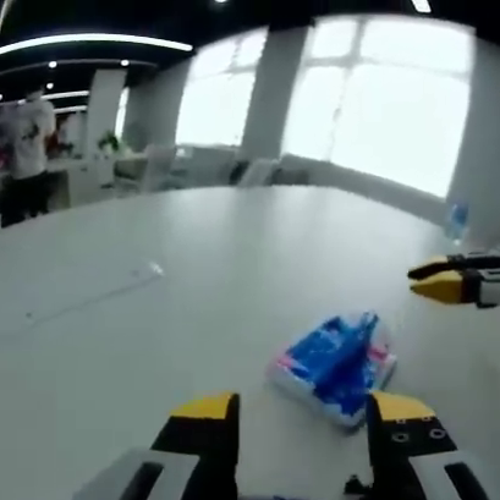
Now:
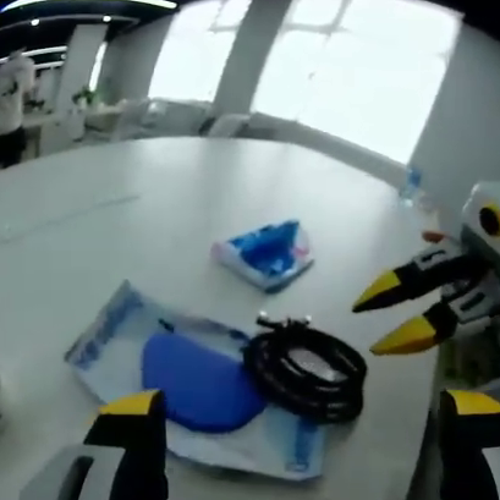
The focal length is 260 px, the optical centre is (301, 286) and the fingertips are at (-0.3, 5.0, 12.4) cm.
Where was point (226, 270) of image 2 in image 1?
[290, 400]
